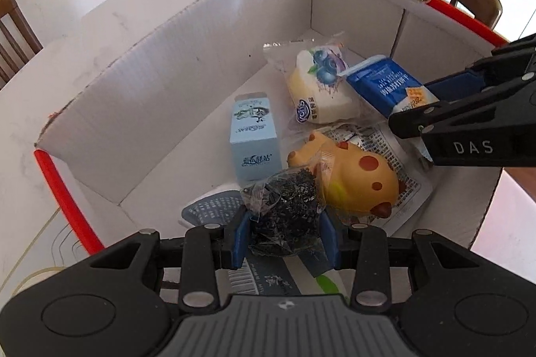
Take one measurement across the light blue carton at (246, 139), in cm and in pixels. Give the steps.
Real size ≈ 2.9 cm
Edges: (230, 143), (276, 134)
Size in the image = √((276 − 230)² + (143 − 134)²) = 47 px
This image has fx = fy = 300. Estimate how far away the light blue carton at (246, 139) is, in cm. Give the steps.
Distance = focal length × real size ÷ size in the image = 300 × 2.9 ÷ 47 = 18.5 cm
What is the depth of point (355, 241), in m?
0.098
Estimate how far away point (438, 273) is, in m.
0.064
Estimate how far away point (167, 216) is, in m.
0.225
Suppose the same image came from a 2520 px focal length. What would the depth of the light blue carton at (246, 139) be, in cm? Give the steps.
Distance = focal length × real size ÷ size in the image = 2520 × 2.9 ÷ 47 = 155.5 cm
